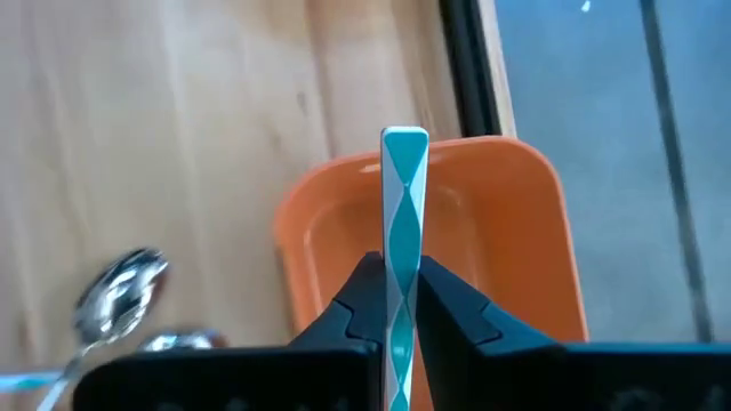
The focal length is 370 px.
quick check: the spoon @ column 402, row 194 or the spot at pixel column 143, row 145 closer to cam? Return JSON.
=> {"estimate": "spoon @ column 402, row 194"}
Compare the depth of the spot at pixel column 235, row 268 and the spot at pixel column 664, row 126. Which is farther? Return JSON.
=> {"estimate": "spot at pixel column 664, row 126"}
Quick one: the spot at pixel column 79, row 246 nearer the lens than the spot at pixel column 438, row 364? Return JSON.
=> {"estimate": false}
The spot at pixel column 225, row 135 — depth in centimeters? Return JSON.
=> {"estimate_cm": 22.3}
Measure the straight-line distance from the spot at pixel column 438, row 364 to the spoon @ column 402, row 194. Use centimeters. Return JSON.
=> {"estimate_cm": 3.7}
